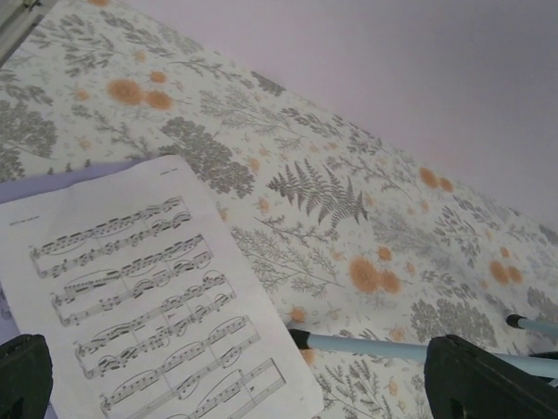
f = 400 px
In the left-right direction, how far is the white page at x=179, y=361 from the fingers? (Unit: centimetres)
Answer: 5.1 cm to the left.
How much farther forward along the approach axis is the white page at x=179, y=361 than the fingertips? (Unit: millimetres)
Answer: 194 mm.
